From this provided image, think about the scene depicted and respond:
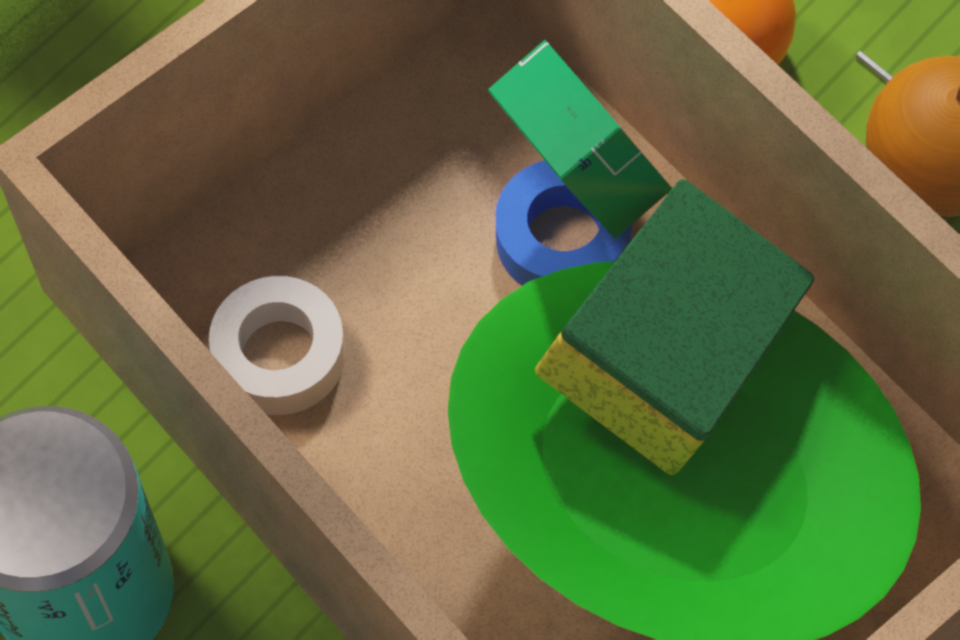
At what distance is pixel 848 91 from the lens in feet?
3.653

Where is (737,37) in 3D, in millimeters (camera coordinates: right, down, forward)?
(103, -112, 986)

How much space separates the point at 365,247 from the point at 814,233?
0.648 ft

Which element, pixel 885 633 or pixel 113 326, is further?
pixel 113 326

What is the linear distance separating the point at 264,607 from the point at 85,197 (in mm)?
183

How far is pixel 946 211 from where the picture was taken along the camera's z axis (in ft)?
3.460

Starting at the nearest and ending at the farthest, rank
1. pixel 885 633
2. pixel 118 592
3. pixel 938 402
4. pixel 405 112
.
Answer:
pixel 885 633 < pixel 118 592 < pixel 938 402 < pixel 405 112

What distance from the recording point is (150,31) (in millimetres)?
1134

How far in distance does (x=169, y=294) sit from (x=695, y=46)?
254 millimetres

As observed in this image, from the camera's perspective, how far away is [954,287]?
37.24 inches

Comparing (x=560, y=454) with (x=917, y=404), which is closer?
(x=560, y=454)

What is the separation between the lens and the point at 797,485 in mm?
973

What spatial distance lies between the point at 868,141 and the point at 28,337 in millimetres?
371

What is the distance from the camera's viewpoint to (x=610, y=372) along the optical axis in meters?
0.927

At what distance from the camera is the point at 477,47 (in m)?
1.124

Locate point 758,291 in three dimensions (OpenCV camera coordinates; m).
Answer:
(0.109, -0.011, 0.972)

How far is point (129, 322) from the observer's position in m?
0.950

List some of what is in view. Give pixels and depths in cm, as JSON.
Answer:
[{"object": "plate", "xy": [710, 530], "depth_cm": 94.8}, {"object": "sponge", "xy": [676, 327], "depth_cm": 94.6}]
